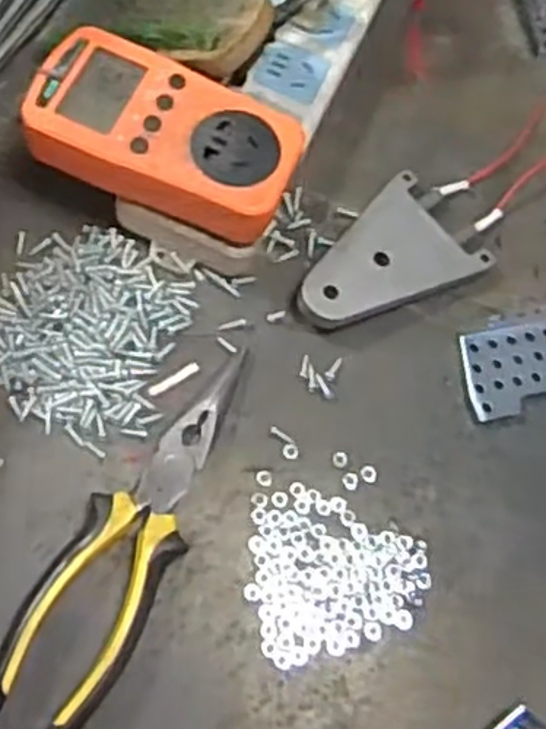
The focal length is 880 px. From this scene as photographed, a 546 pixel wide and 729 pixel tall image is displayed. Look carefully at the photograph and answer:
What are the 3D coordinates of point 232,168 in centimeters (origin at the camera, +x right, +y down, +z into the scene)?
(-1.9, -9.1, 40.1)

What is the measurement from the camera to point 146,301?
44.3cm

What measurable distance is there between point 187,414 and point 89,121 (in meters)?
0.145

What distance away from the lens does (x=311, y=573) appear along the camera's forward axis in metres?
0.415

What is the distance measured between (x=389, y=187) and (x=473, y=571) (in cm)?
19.9

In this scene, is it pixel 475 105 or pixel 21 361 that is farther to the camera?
pixel 475 105

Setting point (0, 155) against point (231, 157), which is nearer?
point (231, 157)

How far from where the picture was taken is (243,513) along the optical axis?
0.419 m

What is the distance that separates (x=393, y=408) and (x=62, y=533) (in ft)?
0.560

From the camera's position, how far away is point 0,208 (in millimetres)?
456

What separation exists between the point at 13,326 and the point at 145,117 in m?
0.123

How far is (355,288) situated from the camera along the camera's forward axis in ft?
1.463

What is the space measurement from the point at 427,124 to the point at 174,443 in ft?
0.782

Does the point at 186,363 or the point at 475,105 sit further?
the point at 475,105

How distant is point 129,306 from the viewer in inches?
17.33

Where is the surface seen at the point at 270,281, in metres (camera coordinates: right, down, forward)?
(-0.002, -0.044, 0.458)

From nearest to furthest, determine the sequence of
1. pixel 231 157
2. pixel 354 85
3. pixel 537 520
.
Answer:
1. pixel 231 157
2. pixel 537 520
3. pixel 354 85

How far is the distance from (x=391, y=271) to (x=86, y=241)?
0.517 ft

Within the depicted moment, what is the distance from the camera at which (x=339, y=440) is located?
0.436m

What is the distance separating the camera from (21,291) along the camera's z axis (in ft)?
1.435

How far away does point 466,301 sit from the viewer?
0.474 metres

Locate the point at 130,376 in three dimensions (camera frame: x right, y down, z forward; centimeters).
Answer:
(-7.1, 0.5, 43.0)

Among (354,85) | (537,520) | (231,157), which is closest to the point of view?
(231,157)
